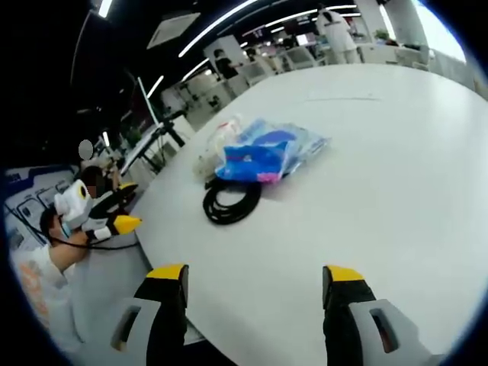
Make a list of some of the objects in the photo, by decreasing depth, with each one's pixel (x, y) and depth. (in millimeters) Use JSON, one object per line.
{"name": "office chair", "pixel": [255, 72], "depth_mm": 2252}
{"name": "clear plastic bag", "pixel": [227, 133], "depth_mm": 380}
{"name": "blue plastic package", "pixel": [264, 152], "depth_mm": 256}
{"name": "coiled black cable", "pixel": [217, 213], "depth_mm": 250}

